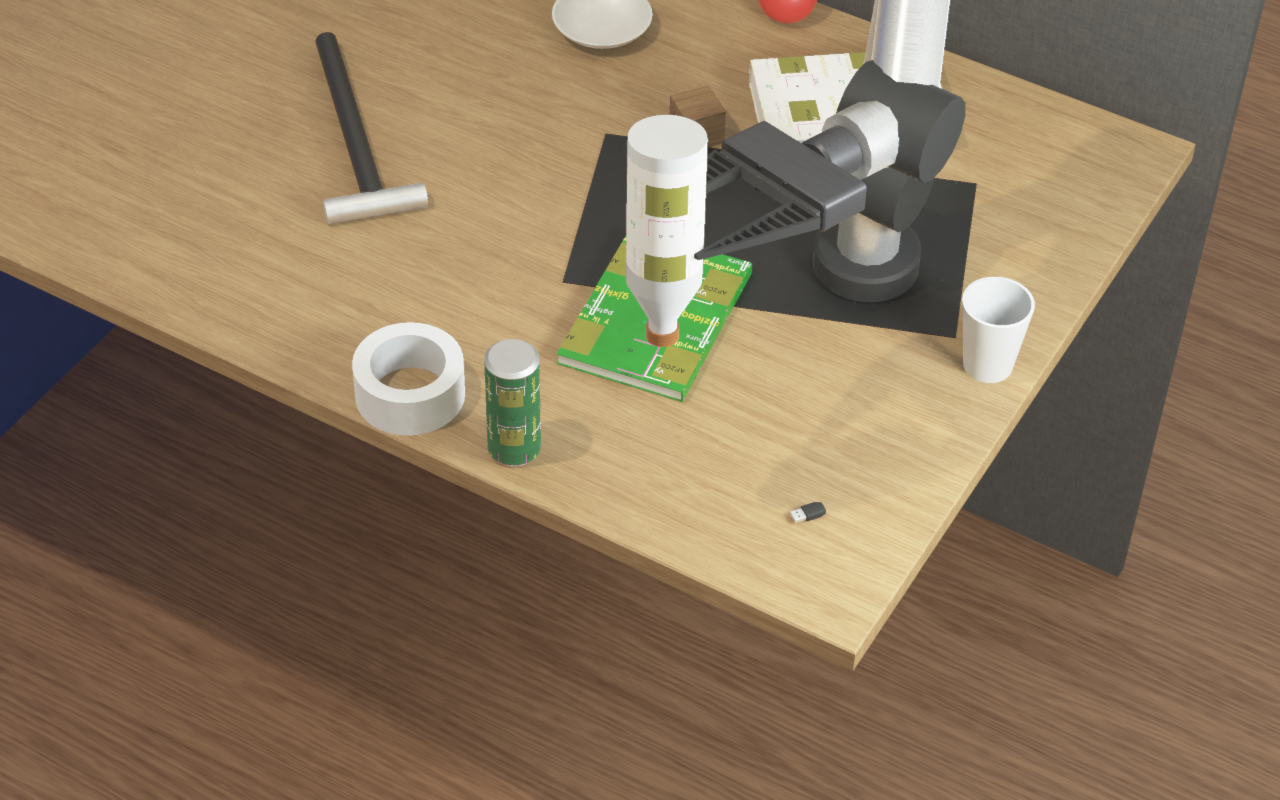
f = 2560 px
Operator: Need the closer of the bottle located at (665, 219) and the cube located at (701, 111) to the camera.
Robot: bottle
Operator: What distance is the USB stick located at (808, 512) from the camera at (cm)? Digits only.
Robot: 249
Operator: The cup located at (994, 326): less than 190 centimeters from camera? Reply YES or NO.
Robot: NO
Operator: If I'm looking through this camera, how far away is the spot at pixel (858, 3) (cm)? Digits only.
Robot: 314
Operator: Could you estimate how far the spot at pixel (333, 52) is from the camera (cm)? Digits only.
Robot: 292
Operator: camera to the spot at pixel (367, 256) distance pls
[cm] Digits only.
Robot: 273
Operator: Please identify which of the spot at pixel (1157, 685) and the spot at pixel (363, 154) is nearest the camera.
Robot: spot at pixel (363, 154)
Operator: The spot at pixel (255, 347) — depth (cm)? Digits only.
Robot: 264
